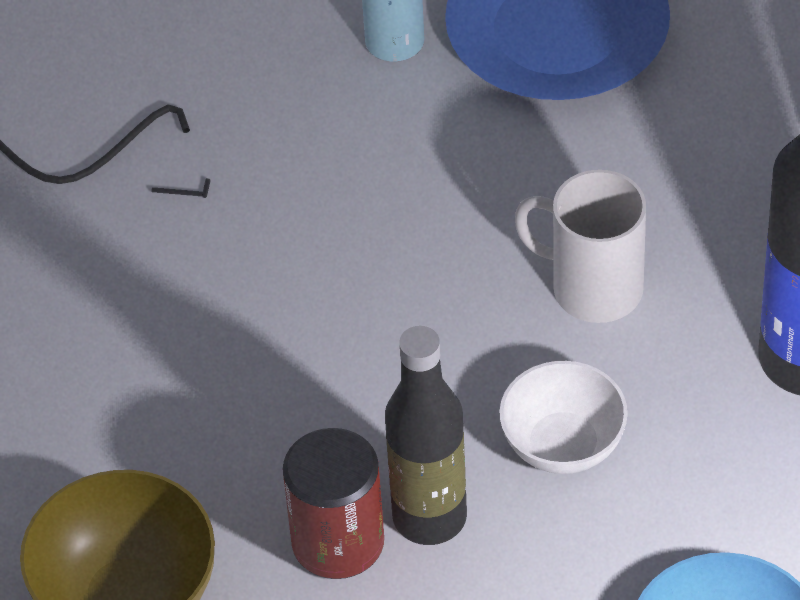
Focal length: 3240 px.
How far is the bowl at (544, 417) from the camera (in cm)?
259.7
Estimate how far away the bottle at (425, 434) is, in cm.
252.5
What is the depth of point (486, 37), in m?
2.885
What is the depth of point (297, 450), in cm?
249.7
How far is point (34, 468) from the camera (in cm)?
263.0
